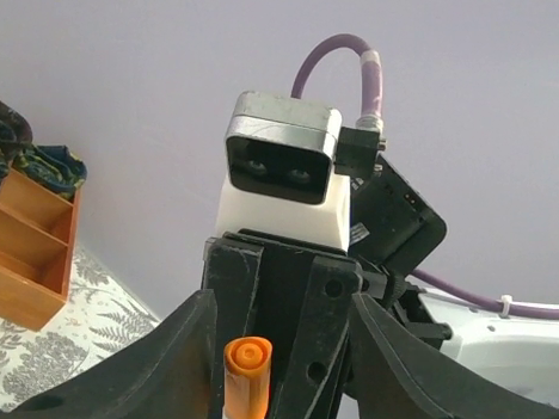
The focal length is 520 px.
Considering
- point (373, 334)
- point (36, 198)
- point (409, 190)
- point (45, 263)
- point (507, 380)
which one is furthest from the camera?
point (36, 198)

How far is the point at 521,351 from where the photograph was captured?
343mm

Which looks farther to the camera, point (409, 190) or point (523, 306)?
point (523, 306)

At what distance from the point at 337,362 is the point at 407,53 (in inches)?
20.94

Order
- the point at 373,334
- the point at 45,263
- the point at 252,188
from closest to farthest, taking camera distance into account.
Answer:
the point at 373,334, the point at 252,188, the point at 45,263

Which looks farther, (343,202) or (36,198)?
(36,198)

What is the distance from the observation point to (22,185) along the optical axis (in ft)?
1.905

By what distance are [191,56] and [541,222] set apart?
1.696ft

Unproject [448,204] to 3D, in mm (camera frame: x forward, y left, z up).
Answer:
(686, -228, 6)

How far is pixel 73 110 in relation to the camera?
0.706 metres

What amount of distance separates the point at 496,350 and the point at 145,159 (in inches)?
20.66

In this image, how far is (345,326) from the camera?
0.657 ft

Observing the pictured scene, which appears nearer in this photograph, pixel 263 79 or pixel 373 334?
pixel 373 334

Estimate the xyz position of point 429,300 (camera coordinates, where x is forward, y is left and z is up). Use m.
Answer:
(0.350, -0.104, -0.063)

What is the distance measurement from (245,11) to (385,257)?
47.8cm

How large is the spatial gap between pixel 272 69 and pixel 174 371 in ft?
2.046

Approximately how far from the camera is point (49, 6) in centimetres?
68.2

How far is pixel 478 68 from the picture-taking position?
65.1 cm

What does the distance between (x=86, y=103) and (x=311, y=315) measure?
600 mm

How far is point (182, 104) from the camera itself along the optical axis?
0.694 meters

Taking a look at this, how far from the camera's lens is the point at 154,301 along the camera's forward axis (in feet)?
2.287

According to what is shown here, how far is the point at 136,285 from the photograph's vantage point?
694 millimetres

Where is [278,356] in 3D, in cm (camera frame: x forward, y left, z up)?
(21.3, 0.0, -6.2)
